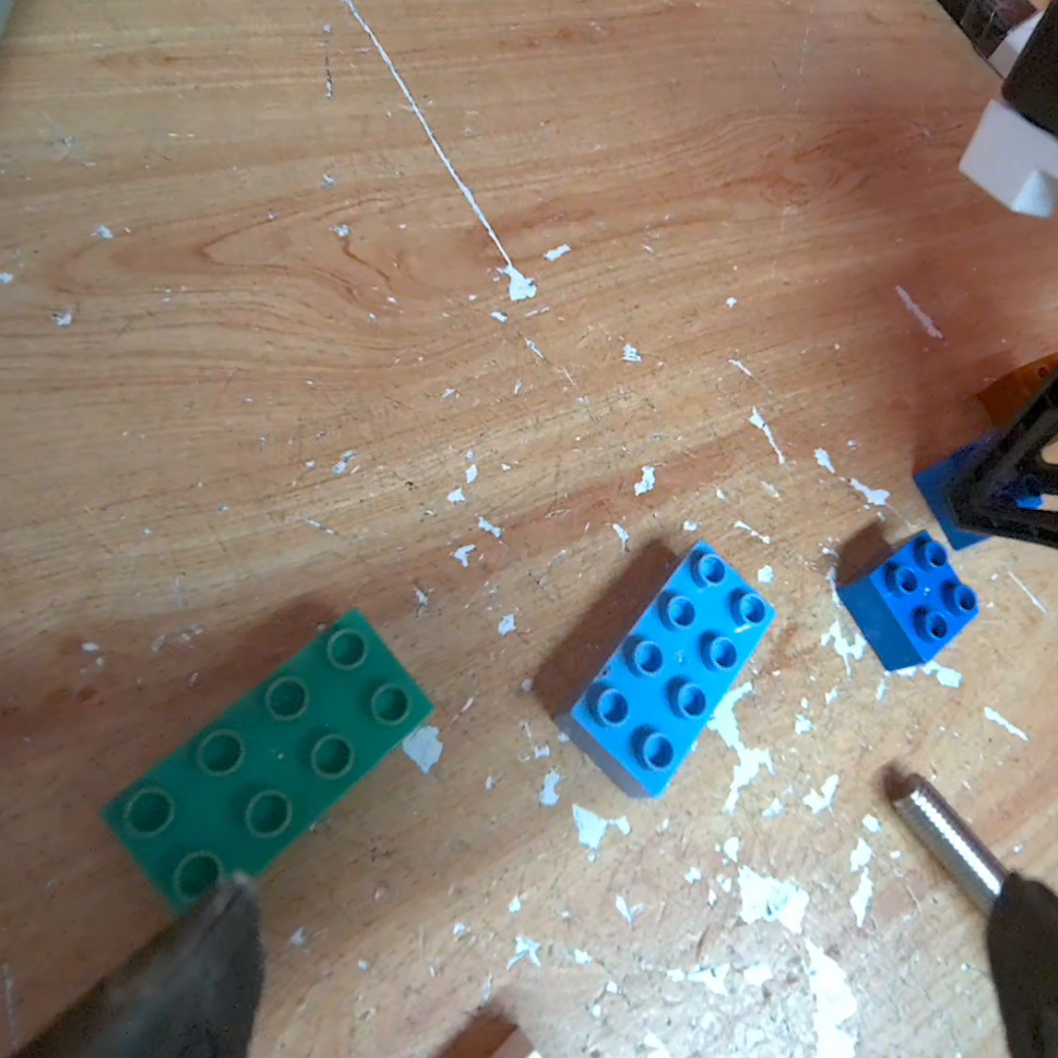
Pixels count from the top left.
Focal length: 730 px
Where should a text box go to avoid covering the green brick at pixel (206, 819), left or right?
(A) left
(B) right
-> B
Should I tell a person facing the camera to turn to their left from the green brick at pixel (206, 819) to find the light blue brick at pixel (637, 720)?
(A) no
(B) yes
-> B
